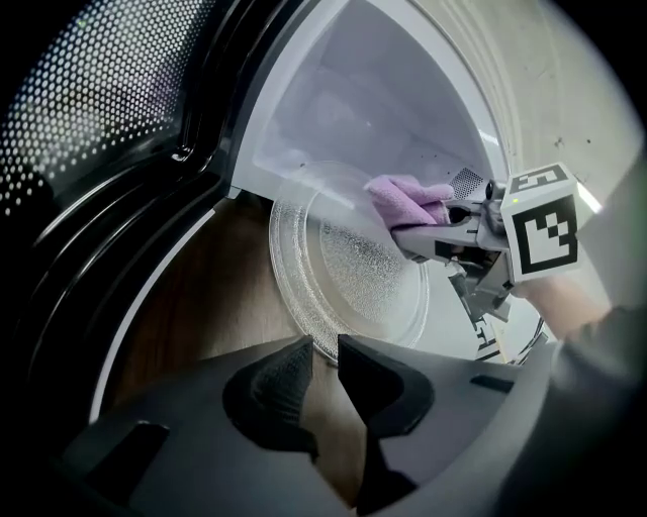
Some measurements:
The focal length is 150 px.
In three-dimensional space, how far apart are pixel (284, 195) and pixel (193, 207)?
A) 1.5 centimetres
B) 3.3 centimetres
C) 7.1 centimetres
D) 15.6 centimetres
C)
Of pixel (356, 123) and pixel (193, 207), which lies nearer to the camera?
A) pixel (356, 123)
B) pixel (193, 207)
B)
depth from camera for pixel (284, 195)
A) 25.5 centimetres
B) 12.4 centimetres
C) 6.0 centimetres
D) 52.8 centimetres
B)
At what distance from the camera does pixel (301, 172) appear?
A) 14.5 centimetres
B) 10.4 centimetres
A)
Which of pixel (317, 302) and pixel (272, 192) is at the front, depth-wise?
A) pixel (272, 192)
B) pixel (317, 302)
B)
What distance is pixel (299, 243) from the camera at?
A) 23.8 centimetres
B) 6.1 centimetres
C) 12.1 centimetres
D) 47.0 centimetres
C)
